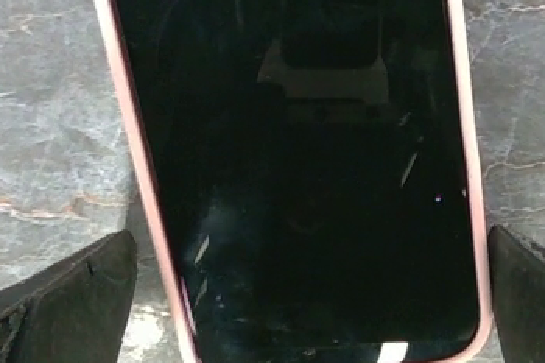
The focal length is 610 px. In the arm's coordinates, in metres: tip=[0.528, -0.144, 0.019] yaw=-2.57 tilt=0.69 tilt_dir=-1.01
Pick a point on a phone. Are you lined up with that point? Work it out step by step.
Phone: pixel (293, 108)
Where the gripper would land if lowered straight down: (310, 246)
Error right in the image: about -0.003 m
Error up in the image: about 0.034 m
Image right, in the arm's axes = (cos(yaw), sin(yaw)) = (cos(-2.57), sin(-2.57)) = (-0.841, -0.541)
Image up, in the arm's axes = (-sin(yaw), cos(yaw)) = (0.541, -0.841)
Move = error right * image right + error up * image up = -0.003 * (-0.841, -0.541) + 0.034 * (0.541, -0.841) = (0.021, -0.027) m
New position = tip + move = (0.528, -0.144) + (0.021, -0.027) = (0.549, -0.171) m
Length of the move = sqrt(0.021^2 + (-0.027)^2) = 0.034 m
Lined up (within 0.02 m)? 0.034 >= 0.02, so no
